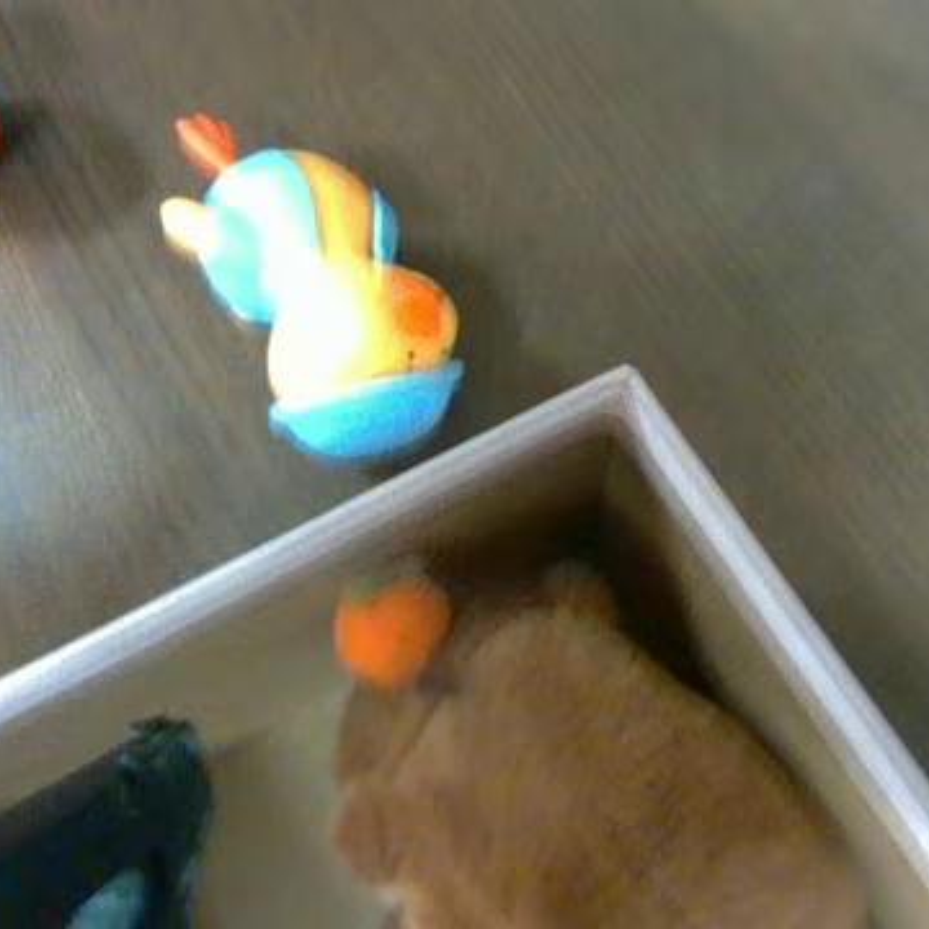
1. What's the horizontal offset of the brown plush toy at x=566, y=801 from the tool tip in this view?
left: 0.005 m
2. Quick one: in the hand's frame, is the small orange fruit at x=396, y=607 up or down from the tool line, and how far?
down: 0.026 m
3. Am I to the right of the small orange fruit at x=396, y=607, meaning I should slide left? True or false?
true
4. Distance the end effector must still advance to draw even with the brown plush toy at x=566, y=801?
0.041 m
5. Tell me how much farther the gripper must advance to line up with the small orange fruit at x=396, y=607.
0.070 m
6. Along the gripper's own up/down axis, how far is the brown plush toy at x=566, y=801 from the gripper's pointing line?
down: 0.049 m
